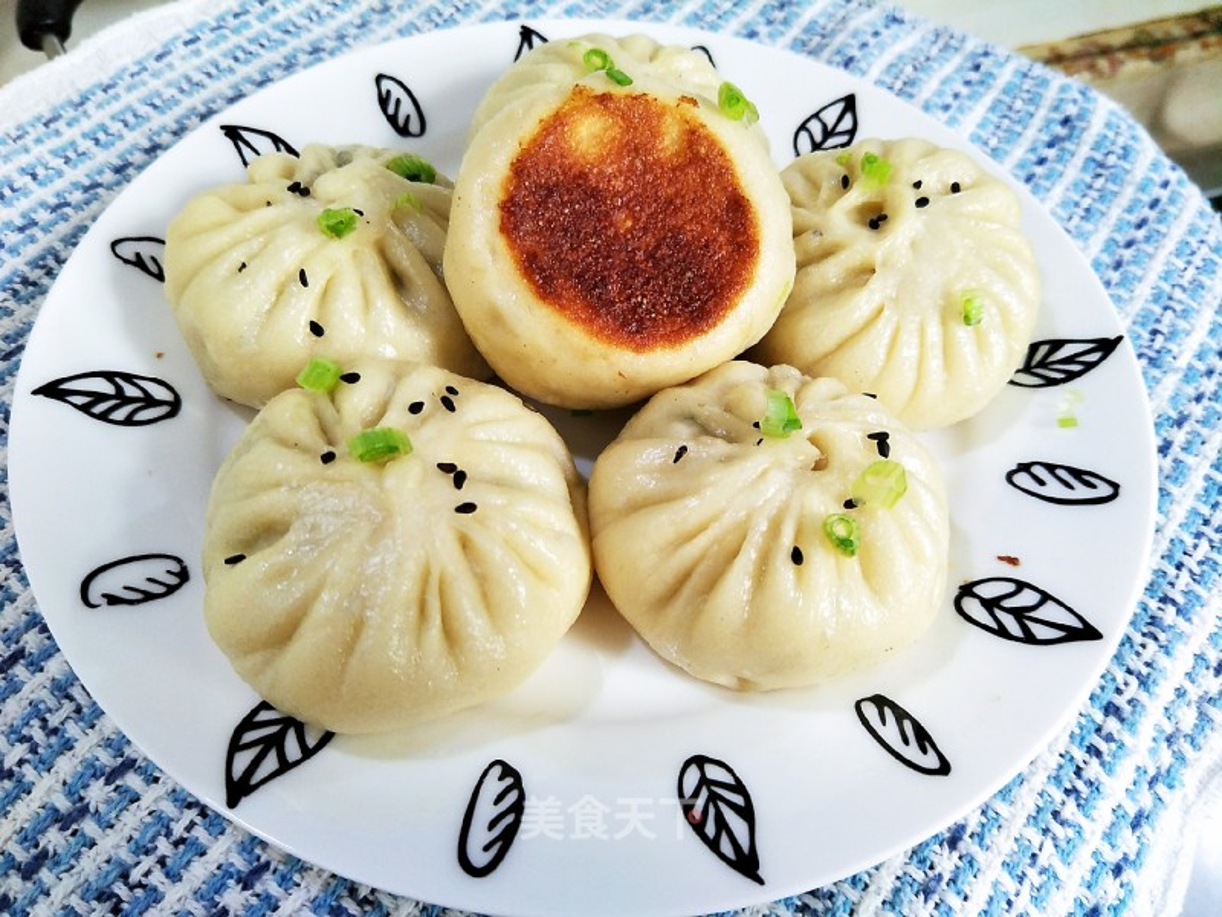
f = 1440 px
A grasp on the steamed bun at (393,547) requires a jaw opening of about 7.1 centimetres.
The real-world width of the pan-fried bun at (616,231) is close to 7.3 centimetres.
